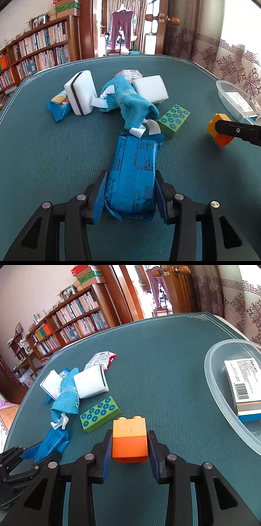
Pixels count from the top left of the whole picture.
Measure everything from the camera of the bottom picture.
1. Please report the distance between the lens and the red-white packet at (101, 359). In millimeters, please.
The depth is 248 mm.
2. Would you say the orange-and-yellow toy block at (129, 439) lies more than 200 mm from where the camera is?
nope
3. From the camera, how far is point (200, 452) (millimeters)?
It's 110 mm away.
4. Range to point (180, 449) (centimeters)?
Roughly 12.0 cm from the viewpoint.
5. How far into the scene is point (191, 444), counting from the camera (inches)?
Estimated at 4.7 in.
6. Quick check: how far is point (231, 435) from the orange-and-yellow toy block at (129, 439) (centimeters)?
My estimate is 12.1 cm.
